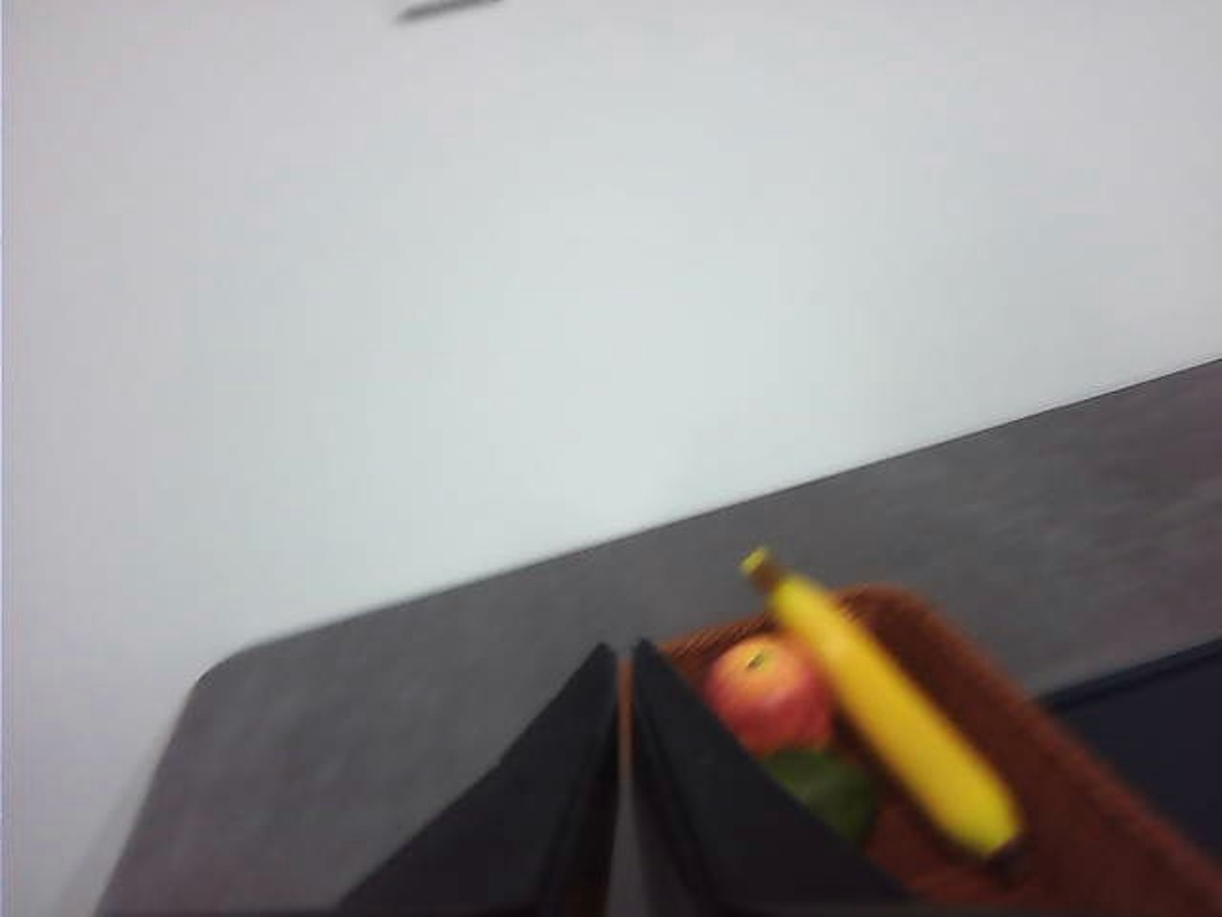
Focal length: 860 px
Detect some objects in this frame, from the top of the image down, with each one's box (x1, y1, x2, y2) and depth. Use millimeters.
- yellow banana: [743, 548, 1022, 858], 399 mm
- brown tray: [663, 586, 1222, 917], 364 mm
- red apple: [705, 636, 832, 757], 451 mm
- green avocado: [762, 749, 878, 844], 405 mm

